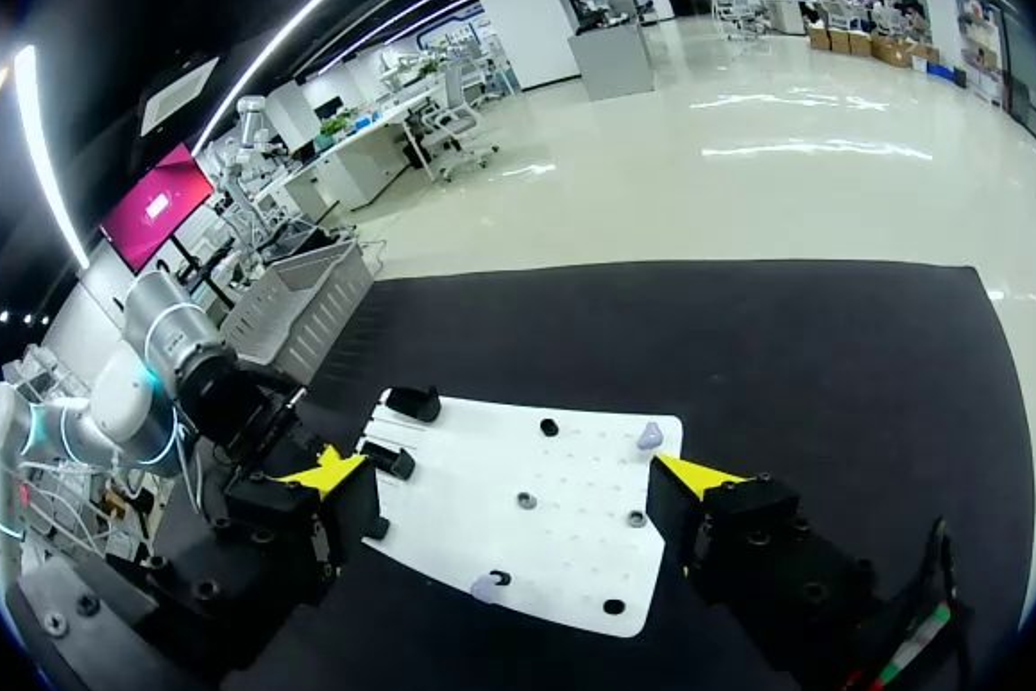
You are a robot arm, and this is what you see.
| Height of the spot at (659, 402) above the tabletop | 0.0 cm |
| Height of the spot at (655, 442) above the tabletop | 1.7 cm |
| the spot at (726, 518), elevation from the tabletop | 17.6 cm |
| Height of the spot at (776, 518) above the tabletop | 17.0 cm |
